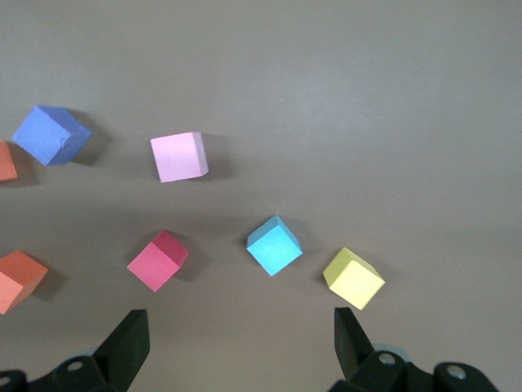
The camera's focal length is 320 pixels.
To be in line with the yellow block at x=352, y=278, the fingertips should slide 15.1 cm to the right.
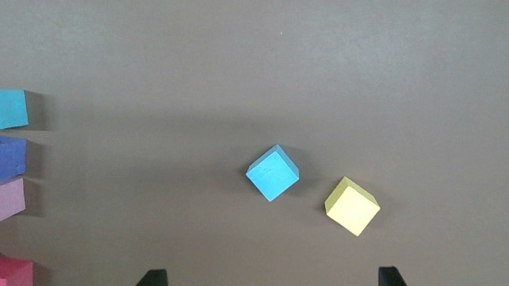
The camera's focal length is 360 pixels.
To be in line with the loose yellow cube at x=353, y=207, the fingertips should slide 10.2 cm to the right.
